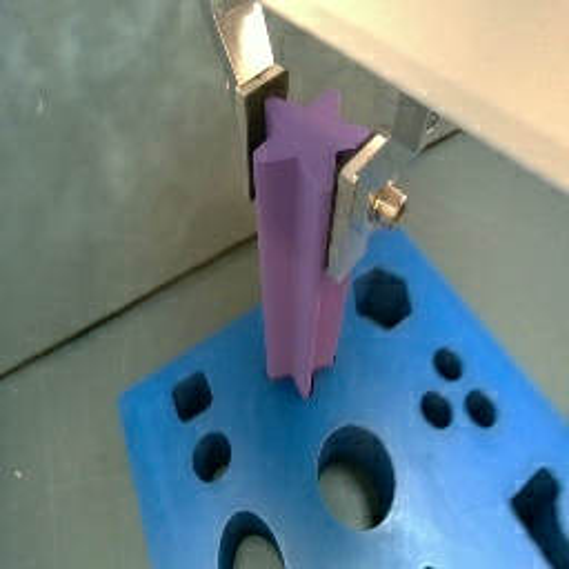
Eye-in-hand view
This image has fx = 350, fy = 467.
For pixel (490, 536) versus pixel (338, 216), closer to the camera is pixel (338, 216).
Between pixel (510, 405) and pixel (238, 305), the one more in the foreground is pixel (510, 405).
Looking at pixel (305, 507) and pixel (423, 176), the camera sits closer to pixel (305, 507).
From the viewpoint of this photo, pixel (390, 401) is 21.0 cm away.
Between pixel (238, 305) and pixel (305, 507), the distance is 15.4 cm.
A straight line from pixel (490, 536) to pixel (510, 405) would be 6.0 cm long.
